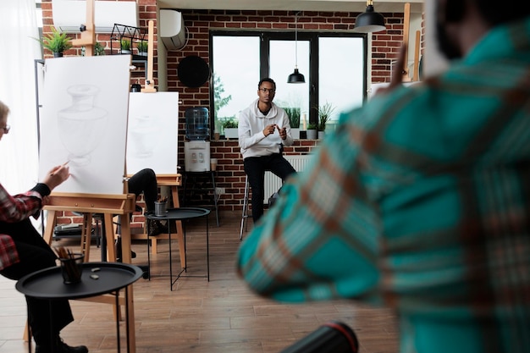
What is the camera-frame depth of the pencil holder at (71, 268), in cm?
147.0
